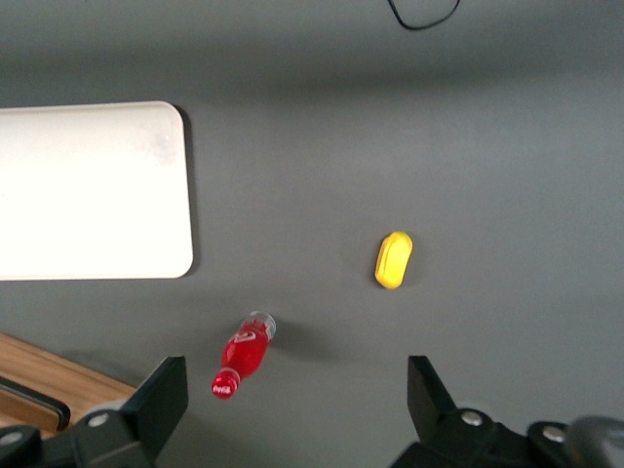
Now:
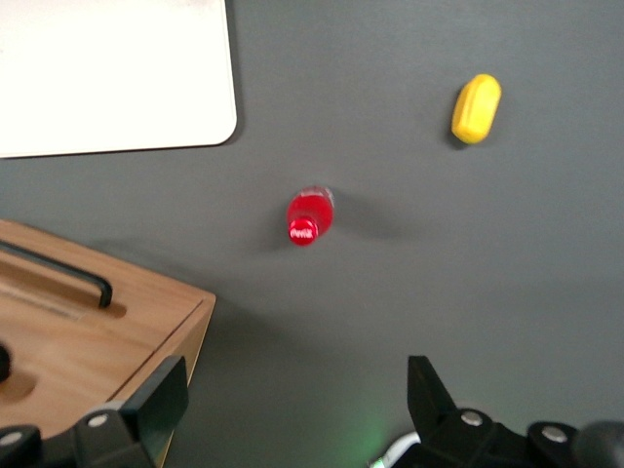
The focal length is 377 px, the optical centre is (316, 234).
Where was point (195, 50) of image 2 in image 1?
[160, 201]
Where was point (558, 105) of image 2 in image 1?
[467, 255]
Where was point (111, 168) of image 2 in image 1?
[86, 291]
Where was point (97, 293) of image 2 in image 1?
[57, 416]
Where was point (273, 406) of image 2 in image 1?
out of view
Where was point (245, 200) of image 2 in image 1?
[199, 323]
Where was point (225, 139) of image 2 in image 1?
[183, 274]
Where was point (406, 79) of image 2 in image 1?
[336, 230]
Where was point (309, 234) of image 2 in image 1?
[228, 390]
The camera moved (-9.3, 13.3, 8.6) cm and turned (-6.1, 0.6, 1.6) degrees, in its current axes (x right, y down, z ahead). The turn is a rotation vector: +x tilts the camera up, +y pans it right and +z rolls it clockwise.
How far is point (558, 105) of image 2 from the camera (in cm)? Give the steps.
Same point in image 1: (467, 255)
Lens distortion: small
With the camera's turn undone = (467, 255) rotated by (6.1, -0.6, -1.6) degrees = (462, 211)
Parallax in y = 211 − 105 = 106 px
Pixels from centre = 211 − 234 = -23 px
Depth = (focal length × move down − pixels from centre × move ahead) ÷ parallax = (377 × 13.3 − (-23) × 8.6) ÷ 106 = (5014.1 − (-197.8)) ÷ 106 = 5211.9 ÷ 106 = 49.2 cm
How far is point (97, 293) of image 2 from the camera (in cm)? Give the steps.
Same point in image 1: (57, 416)
Lens distortion: small
With the camera's turn undone = (57, 416) rotated by (6.1, -0.6, -1.6) degrees = (67, 377)
Parallax in y = 377 − 293 = 84 px
Pixels from centre = 377 − 234 = 143 px
Depth = (focal length × move down − pixels from centre × move ahead) ÷ parallax = (377 × 13.3 − 143 × 8.6) ÷ 84 = (5014.1 − 1229.8) ÷ 84 = 3784.3 ÷ 84 = 45.1 cm
